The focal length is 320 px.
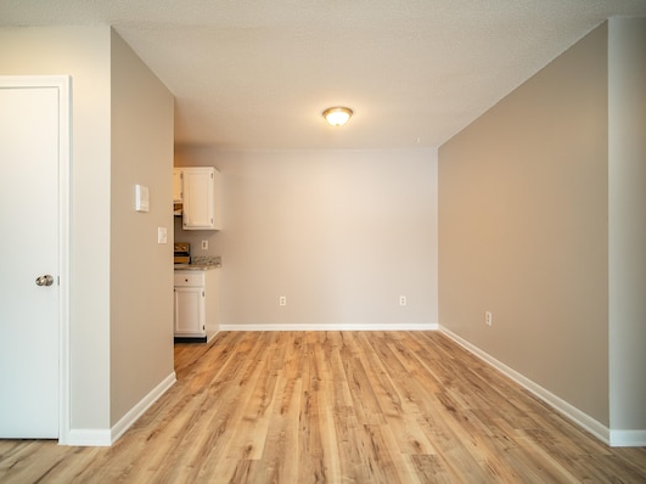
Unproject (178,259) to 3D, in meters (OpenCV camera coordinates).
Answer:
(-1.88, 0.23, 4.03)

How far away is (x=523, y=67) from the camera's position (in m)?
2.34

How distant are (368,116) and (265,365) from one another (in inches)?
104

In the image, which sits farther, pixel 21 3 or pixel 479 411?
pixel 479 411

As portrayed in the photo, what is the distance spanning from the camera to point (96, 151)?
180 centimetres

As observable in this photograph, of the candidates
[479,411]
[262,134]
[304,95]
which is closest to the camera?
[479,411]

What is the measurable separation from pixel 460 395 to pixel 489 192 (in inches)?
72.9

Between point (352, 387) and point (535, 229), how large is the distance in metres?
1.87

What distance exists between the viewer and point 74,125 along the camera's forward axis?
1809 millimetres

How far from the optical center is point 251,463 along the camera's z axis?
5.32ft

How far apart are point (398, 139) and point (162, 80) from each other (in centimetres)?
266

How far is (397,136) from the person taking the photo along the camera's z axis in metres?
3.85

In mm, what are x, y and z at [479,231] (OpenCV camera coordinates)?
(1587, -105, 3258)

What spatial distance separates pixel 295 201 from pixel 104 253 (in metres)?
2.74

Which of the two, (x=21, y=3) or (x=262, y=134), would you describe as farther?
(x=262, y=134)

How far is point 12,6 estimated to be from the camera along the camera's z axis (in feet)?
5.45

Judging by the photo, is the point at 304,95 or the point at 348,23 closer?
the point at 348,23

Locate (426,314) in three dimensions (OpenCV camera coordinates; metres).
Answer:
(1.40, 0.99, 4.35)

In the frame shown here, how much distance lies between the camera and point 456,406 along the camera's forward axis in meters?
2.25

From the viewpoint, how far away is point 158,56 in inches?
83.6

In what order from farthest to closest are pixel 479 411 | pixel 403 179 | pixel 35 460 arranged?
pixel 403 179 → pixel 479 411 → pixel 35 460

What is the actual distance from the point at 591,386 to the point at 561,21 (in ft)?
7.07

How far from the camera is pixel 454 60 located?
2224mm
